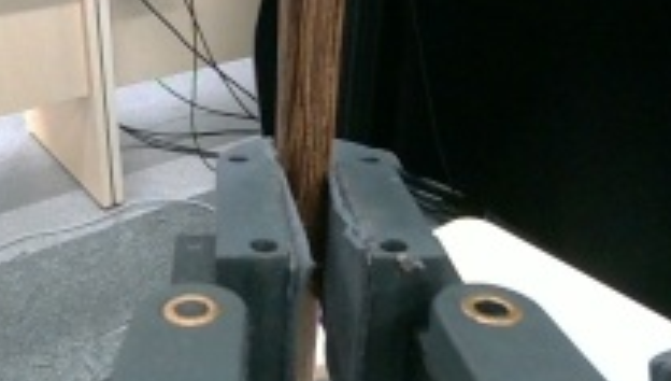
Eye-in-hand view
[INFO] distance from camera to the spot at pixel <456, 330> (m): 0.07
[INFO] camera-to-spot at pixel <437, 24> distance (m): 1.44
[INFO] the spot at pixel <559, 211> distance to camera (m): 1.40
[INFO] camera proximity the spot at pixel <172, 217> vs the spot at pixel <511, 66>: spot at pixel <511, 66>
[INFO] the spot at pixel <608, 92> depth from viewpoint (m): 1.24
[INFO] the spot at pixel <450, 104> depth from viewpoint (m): 1.50
